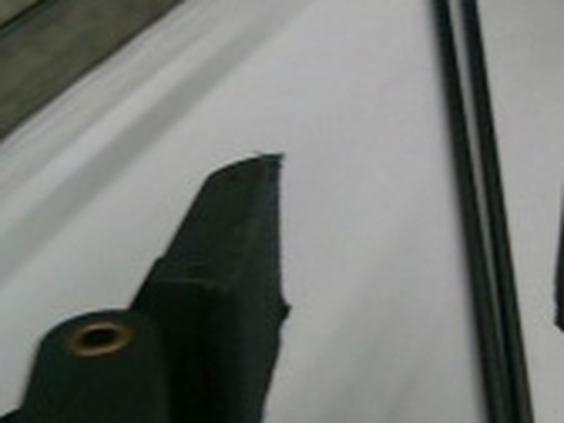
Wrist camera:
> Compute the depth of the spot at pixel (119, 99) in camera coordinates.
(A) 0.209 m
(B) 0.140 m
(A)
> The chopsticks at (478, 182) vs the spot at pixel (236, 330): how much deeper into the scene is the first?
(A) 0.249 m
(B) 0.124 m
(B)
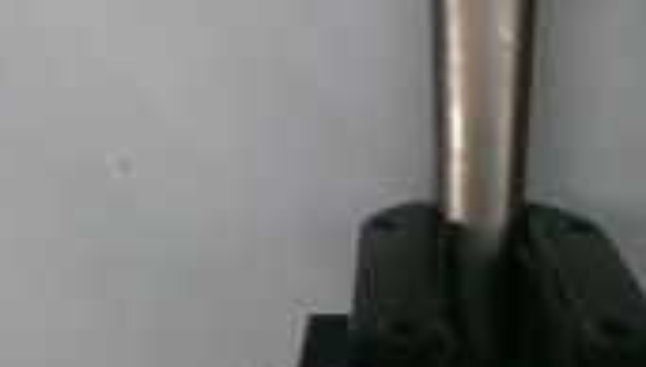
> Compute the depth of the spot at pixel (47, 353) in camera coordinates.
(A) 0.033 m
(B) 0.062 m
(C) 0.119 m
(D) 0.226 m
(C)
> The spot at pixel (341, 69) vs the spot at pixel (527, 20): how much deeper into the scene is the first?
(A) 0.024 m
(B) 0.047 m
(A)
